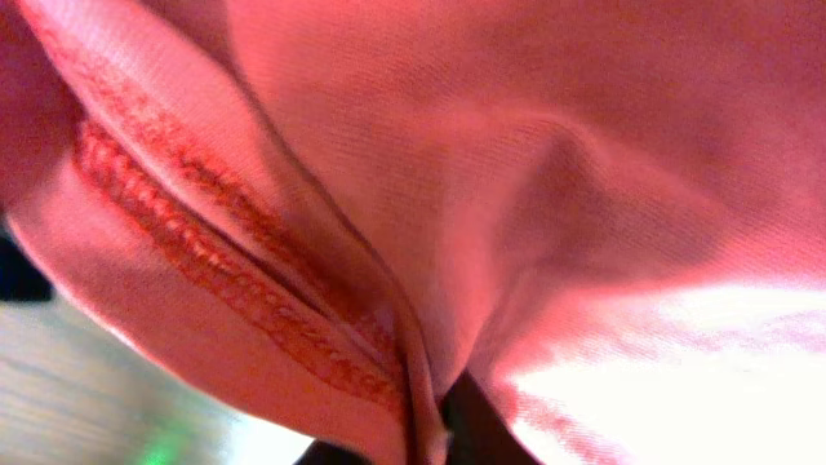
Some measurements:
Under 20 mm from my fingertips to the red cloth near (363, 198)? No
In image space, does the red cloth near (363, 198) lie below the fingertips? No
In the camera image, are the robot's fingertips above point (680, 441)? Yes
